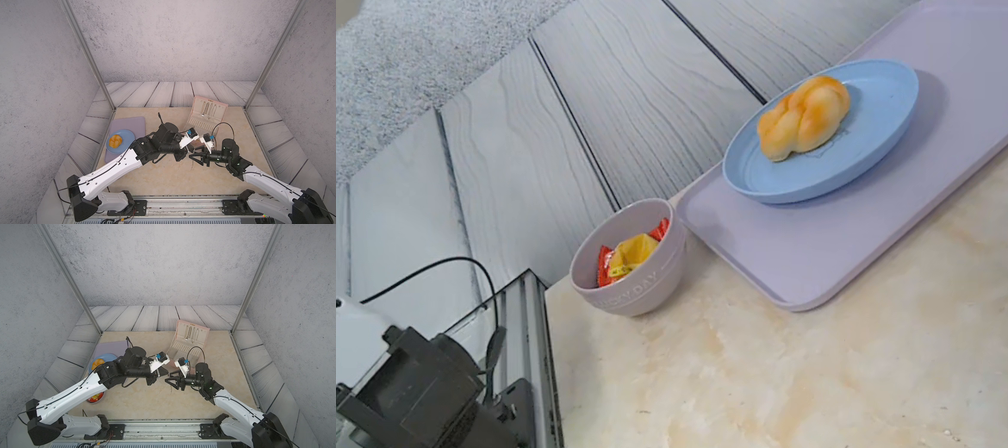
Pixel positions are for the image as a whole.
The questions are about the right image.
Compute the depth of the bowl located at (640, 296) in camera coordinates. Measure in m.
Approximately 0.509 metres.

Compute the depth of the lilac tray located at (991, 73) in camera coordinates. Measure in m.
Approximately 0.503 metres.

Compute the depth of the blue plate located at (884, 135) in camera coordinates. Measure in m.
Approximately 0.492 metres.

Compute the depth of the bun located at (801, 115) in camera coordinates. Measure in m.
Approximately 0.556 metres.

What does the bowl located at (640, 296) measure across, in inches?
My estimate is 4.1 inches.

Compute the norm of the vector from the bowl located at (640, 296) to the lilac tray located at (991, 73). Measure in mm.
Roughly 355 millimetres.

